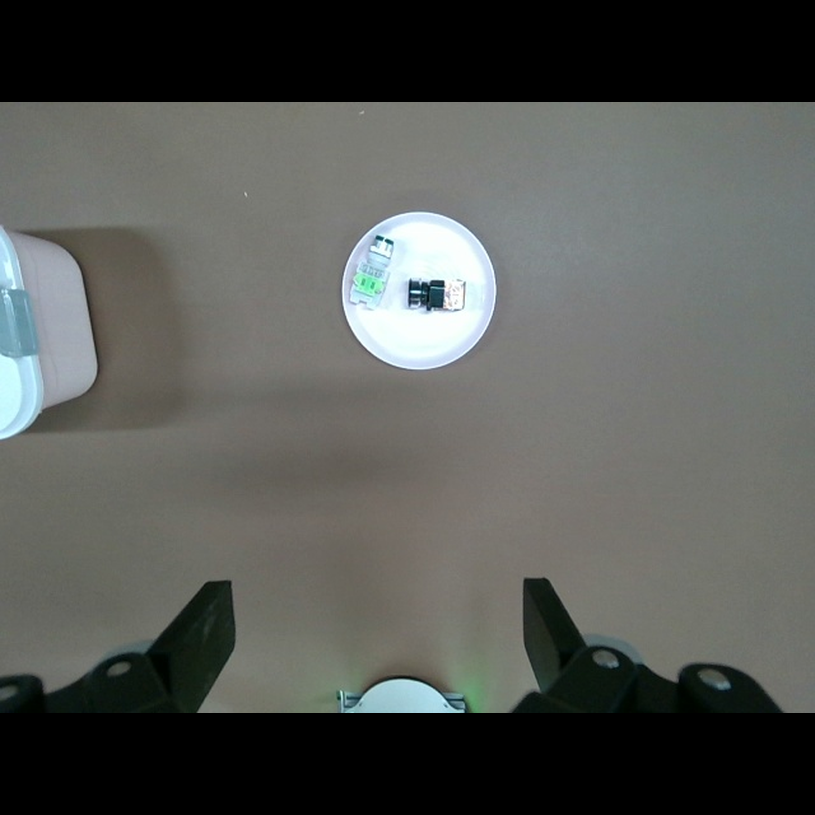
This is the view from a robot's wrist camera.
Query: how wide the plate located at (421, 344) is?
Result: 18.5 centimeters
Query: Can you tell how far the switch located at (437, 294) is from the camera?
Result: 58.6 centimeters
